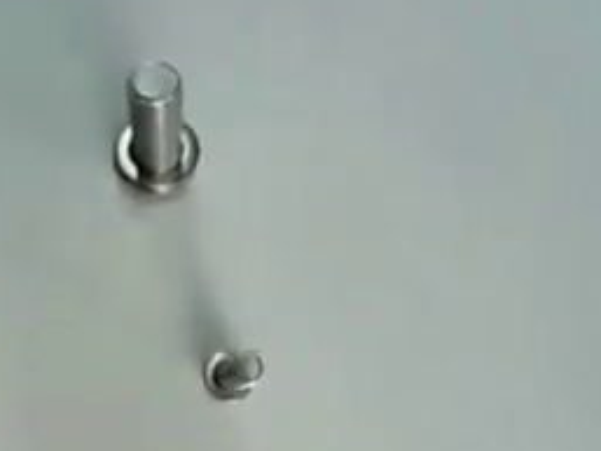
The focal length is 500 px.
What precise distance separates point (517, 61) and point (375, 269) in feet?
0.647

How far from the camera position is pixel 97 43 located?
23.3 centimetres

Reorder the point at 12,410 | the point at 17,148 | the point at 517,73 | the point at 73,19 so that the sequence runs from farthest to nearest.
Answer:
the point at 517,73 > the point at 73,19 > the point at 17,148 > the point at 12,410

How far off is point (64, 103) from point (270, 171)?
0.105 metres

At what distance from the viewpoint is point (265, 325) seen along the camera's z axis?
20.4cm

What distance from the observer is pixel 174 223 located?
0.686ft

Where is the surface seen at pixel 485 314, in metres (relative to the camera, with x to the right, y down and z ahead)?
(0.094, 0.041, 0.234)

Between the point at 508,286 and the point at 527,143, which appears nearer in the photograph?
the point at 508,286

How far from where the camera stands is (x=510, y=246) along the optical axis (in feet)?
0.826

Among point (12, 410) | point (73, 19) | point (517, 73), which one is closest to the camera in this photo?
point (12, 410)

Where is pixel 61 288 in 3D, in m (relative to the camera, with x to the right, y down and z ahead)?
(-0.098, 0.025, 0.187)

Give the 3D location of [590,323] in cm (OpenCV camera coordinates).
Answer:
(17.5, 4.9, 25.3)

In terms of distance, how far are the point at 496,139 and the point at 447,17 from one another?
92mm

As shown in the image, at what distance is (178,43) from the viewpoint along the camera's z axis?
243mm

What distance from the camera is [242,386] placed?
0.619 feet

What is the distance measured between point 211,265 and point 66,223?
0.217ft

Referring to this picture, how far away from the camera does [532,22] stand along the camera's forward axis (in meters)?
0.333

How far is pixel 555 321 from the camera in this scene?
24.6 centimetres

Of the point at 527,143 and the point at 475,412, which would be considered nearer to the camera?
the point at 475,412

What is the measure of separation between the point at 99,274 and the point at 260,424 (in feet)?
0.301

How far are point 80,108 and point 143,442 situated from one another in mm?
157

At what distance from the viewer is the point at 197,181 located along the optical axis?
8.60 inches

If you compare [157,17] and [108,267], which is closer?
[108,267]
